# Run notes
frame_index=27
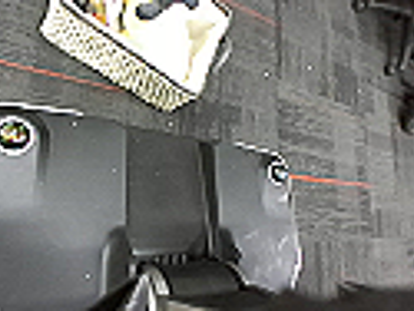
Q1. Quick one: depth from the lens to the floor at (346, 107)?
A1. It's about 147.6 cm away.

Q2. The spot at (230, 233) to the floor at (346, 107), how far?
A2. 114.0 cm or so.

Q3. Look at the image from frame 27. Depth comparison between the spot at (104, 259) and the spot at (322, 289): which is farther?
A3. The spot at (322, 289), it's more distant.

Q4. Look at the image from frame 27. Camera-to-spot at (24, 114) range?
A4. Its depth is about 42.2 cm.

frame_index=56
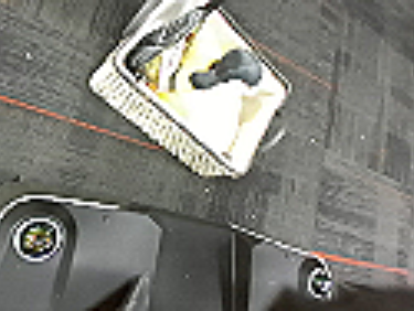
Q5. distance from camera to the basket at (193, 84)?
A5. Estimated at 66.0 cm.

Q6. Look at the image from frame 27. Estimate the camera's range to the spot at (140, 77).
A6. Around 73.7 cm.

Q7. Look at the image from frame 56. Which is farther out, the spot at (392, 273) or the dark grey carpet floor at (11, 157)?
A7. The spot at (392, 273), it's more distant.

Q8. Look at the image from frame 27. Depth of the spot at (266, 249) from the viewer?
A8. Close to 64.5 cm.

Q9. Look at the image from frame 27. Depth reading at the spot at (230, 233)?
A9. Close to 59.8 cm.

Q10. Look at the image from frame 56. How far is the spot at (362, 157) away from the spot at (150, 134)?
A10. About 92.9 cm, straight-line.

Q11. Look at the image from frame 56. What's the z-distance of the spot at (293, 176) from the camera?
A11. About 102.2 cm.

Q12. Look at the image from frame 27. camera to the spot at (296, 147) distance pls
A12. I'd estimate 121.2 cm.

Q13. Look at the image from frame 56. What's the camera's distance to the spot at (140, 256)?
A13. I'd estimate 43.7 cm.

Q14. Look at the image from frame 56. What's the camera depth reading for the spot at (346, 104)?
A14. Looks like 122.4 cm.

